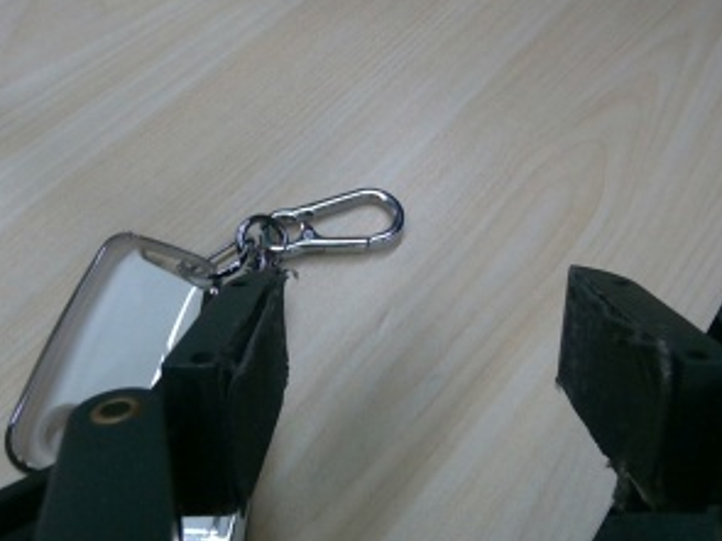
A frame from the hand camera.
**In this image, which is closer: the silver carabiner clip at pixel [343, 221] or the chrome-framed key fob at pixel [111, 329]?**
chrome-framed key fob

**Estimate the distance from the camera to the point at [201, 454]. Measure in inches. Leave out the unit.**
2.8

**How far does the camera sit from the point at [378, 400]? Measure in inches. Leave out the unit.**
5.9

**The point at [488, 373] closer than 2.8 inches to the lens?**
nope

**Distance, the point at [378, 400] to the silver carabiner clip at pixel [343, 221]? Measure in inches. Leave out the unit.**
2.3

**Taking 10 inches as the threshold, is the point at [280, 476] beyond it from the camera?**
nope

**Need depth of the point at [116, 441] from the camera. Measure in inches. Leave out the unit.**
2.5

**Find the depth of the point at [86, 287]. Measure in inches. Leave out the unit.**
5.8

